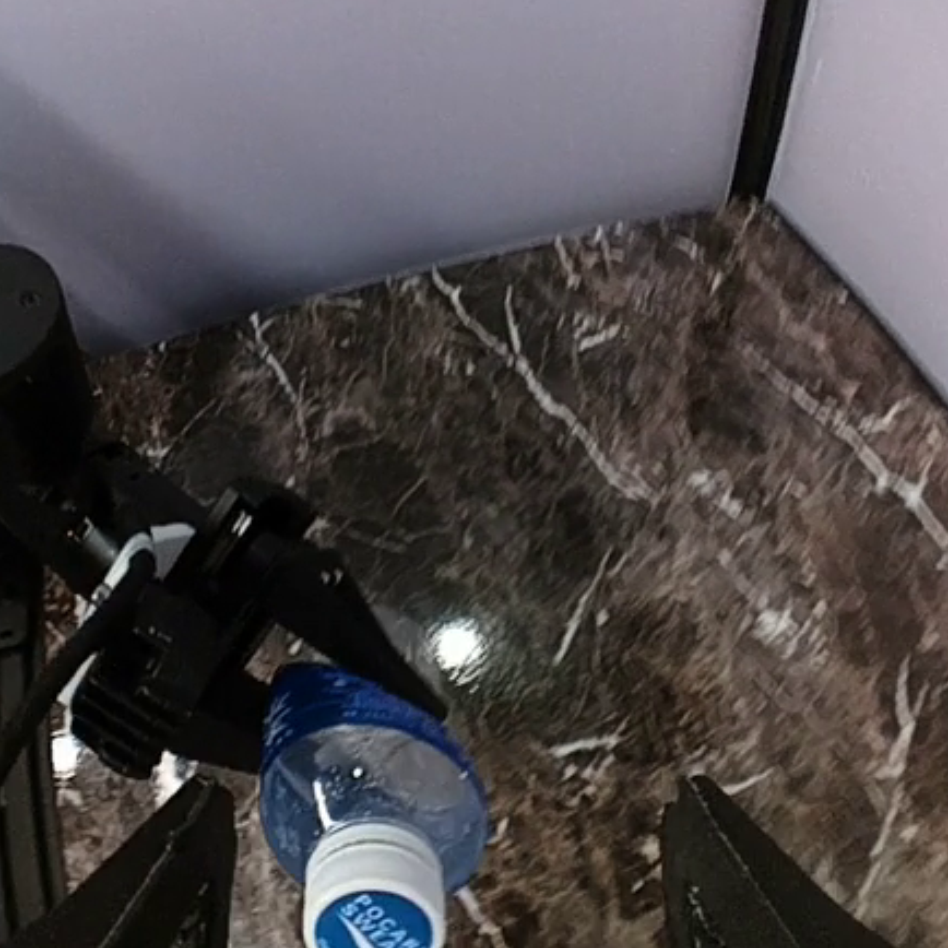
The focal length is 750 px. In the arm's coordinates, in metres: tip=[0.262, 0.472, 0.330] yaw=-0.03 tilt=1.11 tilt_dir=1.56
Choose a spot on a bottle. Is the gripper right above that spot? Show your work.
Bottle: pixel (374, 807)
Where the gripper would land: (476, 909)
Offset right in the image ≈ -0.023 m
Offset up in the image ≈ 0.016 m
Image right, in the arm's axes = (cos(yaw), sin(yaw)) = (cos(-0.03), sin(-0.03)) = (1.000, -0.030)
Image up, in the arm's axes = (-sin(yaw), cos(yaw)) = (0.030, 1.000)
Move = offset right · image right + offset up · image up = -0.023 · (1.000, -0.030) + 0.016 · (0.030, 1.000) = (-0.023, 0.017) m
Goal = tip + move = (0.262, 0.472) + (-0.023, 0.017) = (0.239, 0.489) m
Length of the move = √((-0.023)² + 0.017²) = 0.029 m
Lined up (within 0.02 m)? 0.029 ≥ 0.02, so no
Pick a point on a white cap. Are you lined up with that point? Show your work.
White cap: pixel (374, 890)
Where the gripper would land: (476, 909)
Offset right in the image ≈ -0.018 m
Offset up in the image ≈ -0.007 m (measured in the arm's xy plane; from this camera angle, the point appears above the landing spot)
Image right, in the arm's axes = (cos(yaw), sin(yaw)) = (cos(-0.03), sin(-0.03)) = (1.000, -0.030)
Image up, in the arm's axes = (-sin(yaw), cos(yaw)) = (0.030, 1.000)
Move = offset right · image right + offset up · image up = -0.018 · (1.000, -0.030) + (-0.007) · (0.030, 1.000) = (-0.018, -0.006) m
Goal = tip + move = (0.262, 0.472) + (-0.018, -0.006) = (0.244, 0.466) m
Length of the move = √((-0.018)² + (-0.006)²) = 0.019 m
Lined up (within 0.02 m)? 0.019 < 0.02, so yes
